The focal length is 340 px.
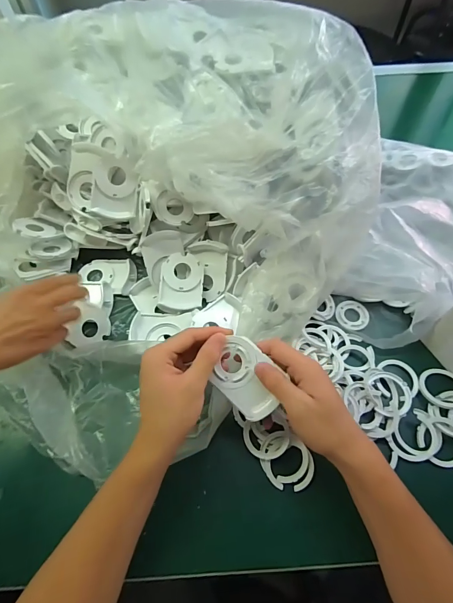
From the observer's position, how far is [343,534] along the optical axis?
327 mm

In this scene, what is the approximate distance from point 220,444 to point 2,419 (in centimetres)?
25.9

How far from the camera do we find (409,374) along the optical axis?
0.415 metres

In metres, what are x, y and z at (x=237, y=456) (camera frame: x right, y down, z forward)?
(0.012, 0.170, 0.369)

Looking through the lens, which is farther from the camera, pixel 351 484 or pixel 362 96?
pixel 362 96

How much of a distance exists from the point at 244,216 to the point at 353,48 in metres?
0.230

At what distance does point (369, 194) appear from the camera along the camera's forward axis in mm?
382

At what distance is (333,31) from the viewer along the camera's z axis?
0.392 meters

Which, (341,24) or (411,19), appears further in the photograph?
(411,19)

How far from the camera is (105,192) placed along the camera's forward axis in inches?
17.35

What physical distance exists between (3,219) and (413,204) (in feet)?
1.738

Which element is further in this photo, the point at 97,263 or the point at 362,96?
the point at 97,263

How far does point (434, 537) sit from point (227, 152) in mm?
424

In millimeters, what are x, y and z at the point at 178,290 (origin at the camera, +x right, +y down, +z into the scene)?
(-66, -16, 456)

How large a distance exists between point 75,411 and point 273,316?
0.257 metres

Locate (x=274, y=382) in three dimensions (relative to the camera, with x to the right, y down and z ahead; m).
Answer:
(0.044, 0.074, 0.307)

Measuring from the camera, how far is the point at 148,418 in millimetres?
299

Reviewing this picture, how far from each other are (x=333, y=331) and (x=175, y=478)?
26.0 cm

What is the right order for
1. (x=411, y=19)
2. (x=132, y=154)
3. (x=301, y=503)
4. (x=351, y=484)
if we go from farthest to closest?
1. (x=411, y=19)
2. (x=132, y=154)
3. (x=301, y=503)
4. (x=351, y=484)

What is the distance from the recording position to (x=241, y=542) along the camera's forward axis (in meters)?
0.339

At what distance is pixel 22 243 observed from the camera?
0.467 metres

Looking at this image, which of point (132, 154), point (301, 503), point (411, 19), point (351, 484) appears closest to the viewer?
point (351, 484)

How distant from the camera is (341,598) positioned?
0.762 metres
